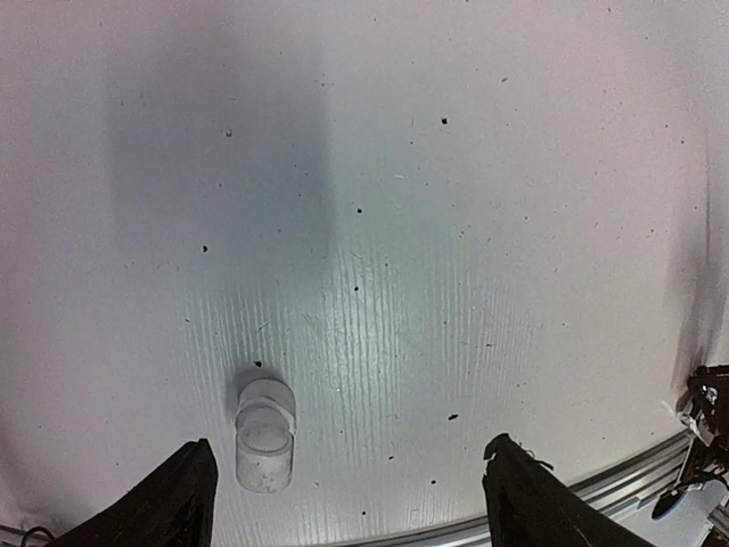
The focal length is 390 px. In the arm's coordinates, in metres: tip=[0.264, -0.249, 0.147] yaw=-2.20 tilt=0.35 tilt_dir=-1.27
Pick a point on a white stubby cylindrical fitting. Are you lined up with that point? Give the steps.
White stubby cylindrical fitting: at (267, 405)
Going straight down, the gripper lands at: (306, 311)
Gap right in the picture ≈ -0.027 m
Gap up in the picture ≈ -0.048 m
Picture right, in the arm's axes = (cos(yaw), sin(yaw)) = (cos(-2.20), sin(-2.20)) = (-0.589, -0.808)
Picture up, in the arm's axes = (-sin(yaw), cos(yaw)) = (0.808, -0.589)
Move = gap right × picture right + gap up × picture up = -0.027 × (-0.589, -0.808) + (-0.048) × (0.808, -0.589) = (-0.023, 0.050) m
Target = tip + move = (0.264, -0.249) + (-0.023, 0.050) = (0.241, -0.199) m
Distance to move = √((-0.023)² + 0.050²) = 0.055 m
Lined up (within 0.02 m)? 0.055 ≥ 0.02, so no
